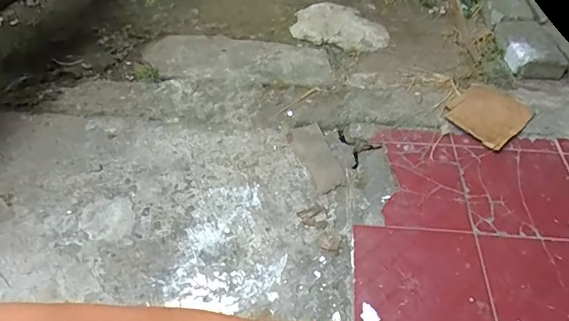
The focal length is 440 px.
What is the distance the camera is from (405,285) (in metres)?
0.67

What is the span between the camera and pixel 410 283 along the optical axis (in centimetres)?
66.8

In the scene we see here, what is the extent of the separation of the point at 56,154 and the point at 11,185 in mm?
99

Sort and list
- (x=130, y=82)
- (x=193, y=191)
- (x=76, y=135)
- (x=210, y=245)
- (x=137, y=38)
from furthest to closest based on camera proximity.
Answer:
1. (x=137, y=38)
2. (x=130, y=82)
3. (x=76, y=135)
4. (x=193, y=191)
5. (x=210, y=245)

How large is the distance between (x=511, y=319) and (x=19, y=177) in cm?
90.1

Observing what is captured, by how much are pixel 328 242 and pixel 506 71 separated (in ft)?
2.21

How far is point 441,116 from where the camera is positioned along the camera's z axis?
92.8 cm

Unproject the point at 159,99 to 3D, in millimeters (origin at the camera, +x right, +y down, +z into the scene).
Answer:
(-285, -139, 1004)

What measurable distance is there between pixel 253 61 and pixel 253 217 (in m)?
0.45

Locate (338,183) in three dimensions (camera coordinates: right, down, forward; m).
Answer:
(0.103, 0.044, 0.837)

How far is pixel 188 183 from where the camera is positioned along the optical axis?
2.775 feet

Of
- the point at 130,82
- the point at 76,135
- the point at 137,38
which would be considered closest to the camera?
the point at 76,135

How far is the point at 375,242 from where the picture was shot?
2.350ft

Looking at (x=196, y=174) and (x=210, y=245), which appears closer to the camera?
(x=210, y=245)

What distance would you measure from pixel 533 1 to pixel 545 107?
0.47m

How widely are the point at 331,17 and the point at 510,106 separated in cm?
53.0

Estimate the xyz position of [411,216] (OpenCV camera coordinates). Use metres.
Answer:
(0.218, 0.096, 0.755)

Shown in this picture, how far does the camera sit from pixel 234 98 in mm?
1006

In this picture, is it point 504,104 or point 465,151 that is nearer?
point 465,151

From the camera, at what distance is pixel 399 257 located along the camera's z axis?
27.56 inches

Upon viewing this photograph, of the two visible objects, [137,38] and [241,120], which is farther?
[137,38]

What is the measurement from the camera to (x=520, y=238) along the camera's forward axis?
72.8 cm

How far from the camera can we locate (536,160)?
0.85 metres
